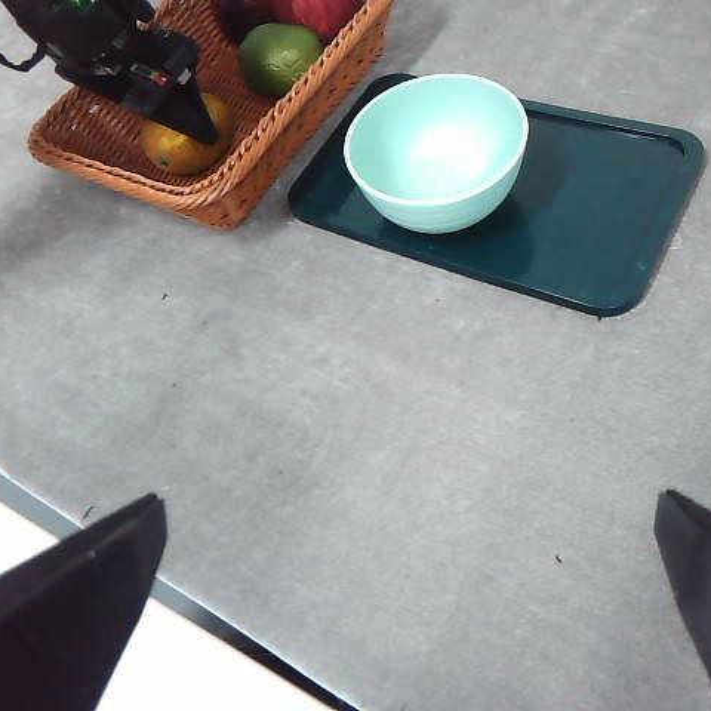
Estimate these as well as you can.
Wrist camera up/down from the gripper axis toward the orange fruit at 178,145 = up
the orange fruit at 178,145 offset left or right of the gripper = left: 17.0 cm
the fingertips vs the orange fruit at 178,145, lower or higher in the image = lower
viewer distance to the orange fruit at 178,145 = 49.1 cm
